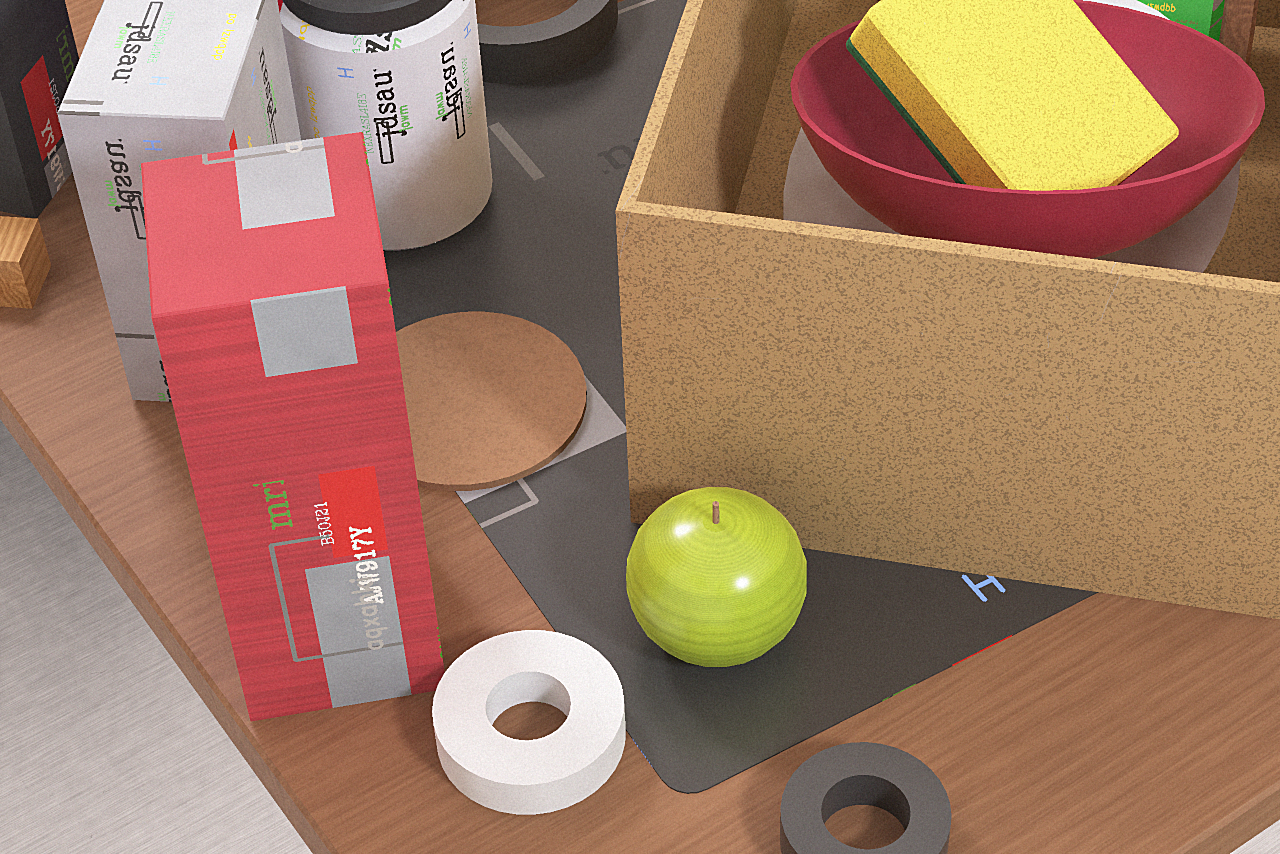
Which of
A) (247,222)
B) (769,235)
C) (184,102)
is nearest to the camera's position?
(247,222)

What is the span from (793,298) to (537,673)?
0.173 meters

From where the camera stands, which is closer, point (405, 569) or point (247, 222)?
point (247, 222)

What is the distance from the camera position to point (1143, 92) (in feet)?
3.172

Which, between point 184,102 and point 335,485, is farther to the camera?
point 184,102

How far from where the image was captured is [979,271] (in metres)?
0.850

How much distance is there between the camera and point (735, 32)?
1.042 meters

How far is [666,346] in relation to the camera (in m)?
0.912

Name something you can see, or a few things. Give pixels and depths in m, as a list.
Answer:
- coaster (487,398): 1.036 m

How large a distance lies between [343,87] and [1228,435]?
401 mm

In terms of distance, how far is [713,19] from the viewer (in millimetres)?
981

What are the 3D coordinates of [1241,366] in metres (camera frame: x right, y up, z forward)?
(0.212, 0.021, 0.856)

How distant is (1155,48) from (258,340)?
1.489 feet

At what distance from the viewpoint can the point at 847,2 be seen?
1.221 meters

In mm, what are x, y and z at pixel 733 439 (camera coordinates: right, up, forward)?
(36, -5, 941)

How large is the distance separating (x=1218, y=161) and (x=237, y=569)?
0.402m

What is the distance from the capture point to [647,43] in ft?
3.961

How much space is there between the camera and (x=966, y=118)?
95.0cm
